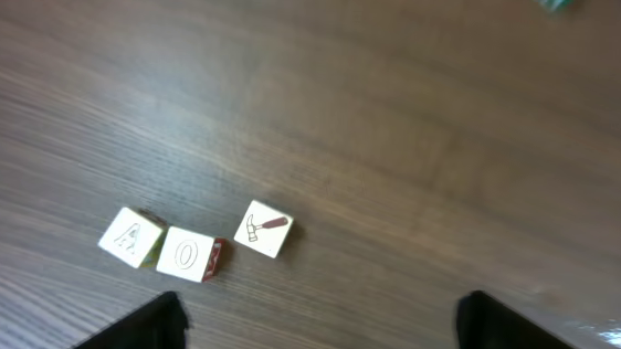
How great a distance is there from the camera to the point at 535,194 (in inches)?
10.95

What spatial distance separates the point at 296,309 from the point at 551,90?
0.276 meters

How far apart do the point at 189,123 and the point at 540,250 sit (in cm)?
29.1

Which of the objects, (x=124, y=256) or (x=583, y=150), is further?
(x=583, y=150)

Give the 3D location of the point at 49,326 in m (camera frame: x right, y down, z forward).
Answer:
(-0.182, 0.106, 0.252)

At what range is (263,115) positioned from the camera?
0.927ft

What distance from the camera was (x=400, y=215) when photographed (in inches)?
10.72

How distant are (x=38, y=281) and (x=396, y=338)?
0.259m

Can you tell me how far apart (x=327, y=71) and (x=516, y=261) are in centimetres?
21.1

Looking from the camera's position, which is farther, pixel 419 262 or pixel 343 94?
pixel 343 94

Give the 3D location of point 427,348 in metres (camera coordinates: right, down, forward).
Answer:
(0.086, 0.128, 0.255)

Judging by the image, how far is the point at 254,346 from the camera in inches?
9.97

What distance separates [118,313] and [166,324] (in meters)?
0.207

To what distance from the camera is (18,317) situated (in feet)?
0.830

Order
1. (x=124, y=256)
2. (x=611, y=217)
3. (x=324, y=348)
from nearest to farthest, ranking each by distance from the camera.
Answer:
(x=124, y=256), (x=324, y=348), (x=611, y=217)

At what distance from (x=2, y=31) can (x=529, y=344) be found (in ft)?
1.262

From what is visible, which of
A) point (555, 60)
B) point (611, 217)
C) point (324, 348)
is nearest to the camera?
point (324, 348)

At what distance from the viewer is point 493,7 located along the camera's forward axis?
306 millimetres

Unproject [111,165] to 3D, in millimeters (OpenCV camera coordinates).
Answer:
(-148, -7, 272)

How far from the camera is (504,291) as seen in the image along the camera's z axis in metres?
0.264

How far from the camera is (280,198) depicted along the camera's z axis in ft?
0.891

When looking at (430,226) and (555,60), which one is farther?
(555,60)

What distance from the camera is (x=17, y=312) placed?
9.99 inches
